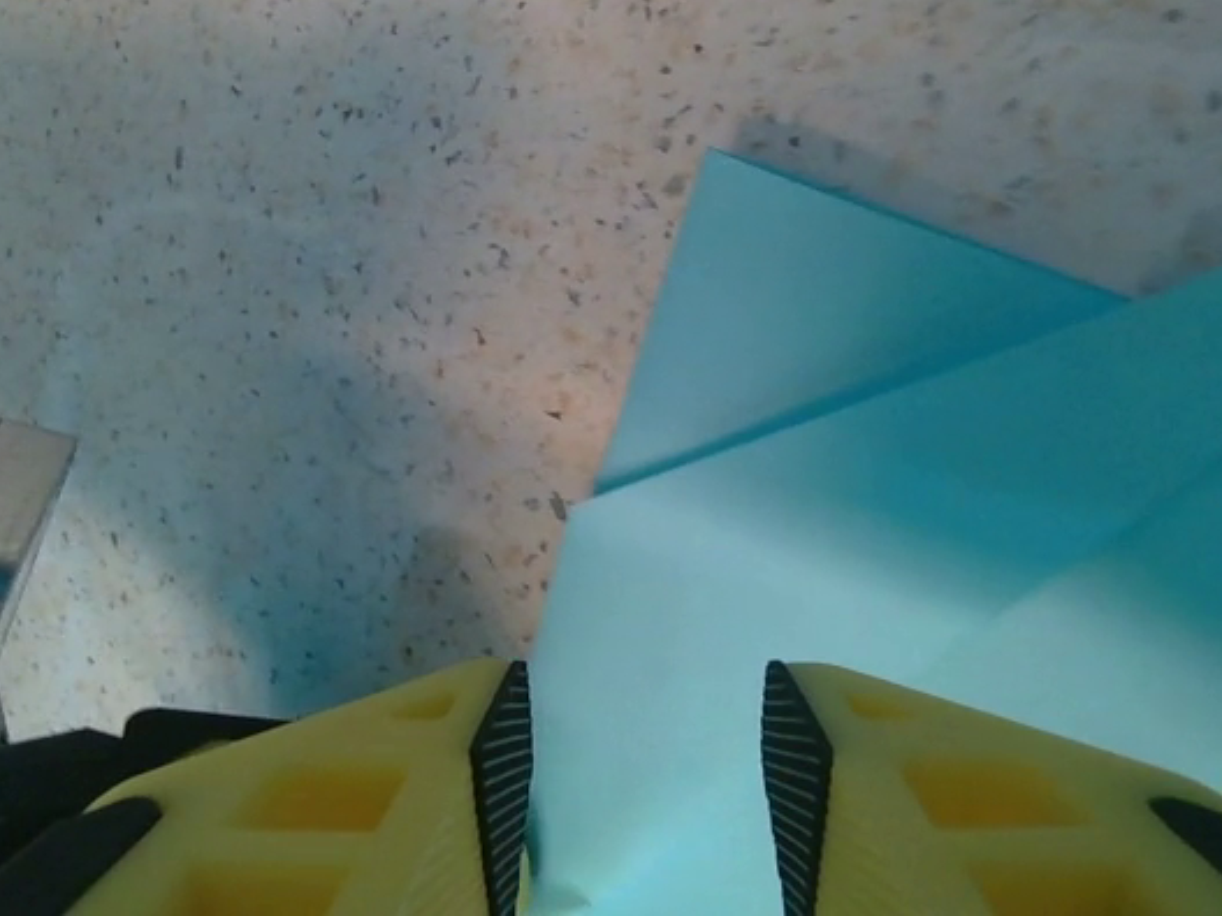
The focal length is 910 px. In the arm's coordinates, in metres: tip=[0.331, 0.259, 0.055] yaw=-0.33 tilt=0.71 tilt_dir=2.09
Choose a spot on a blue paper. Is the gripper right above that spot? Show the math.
Blue paper: at (1174, 650)
Spot straight below the gripper: (819, 600)
Offset right in the picture ≈ 0.046 m
Offset up in the picture ≈ 0.000 m
Picture right, in the arm's axes = (cos(yaw), sin(yaw)) = (cos(-0.33), sin(-0.33)) = (0.946, -0.324)
Picture up, in the arm's axes = (-sin(yaw), cos(yaw)) = (0.324, 0.946)
Move = offset right · picture right + offset up · picture up = 0.046 · (0.946, -0.324) + 0.000 · (0.324, 0.946) = (0.044, -0.015) m
Goal = tip + move = (0.331, 0.259) + (0.044, -0.015) = (0.375, 0.244) m
Distance to move = √(0.044² + (-0.015)²) = 0.046 m
Lined up (within 0.02 m)? 0.046 ≥ 0.02, so no
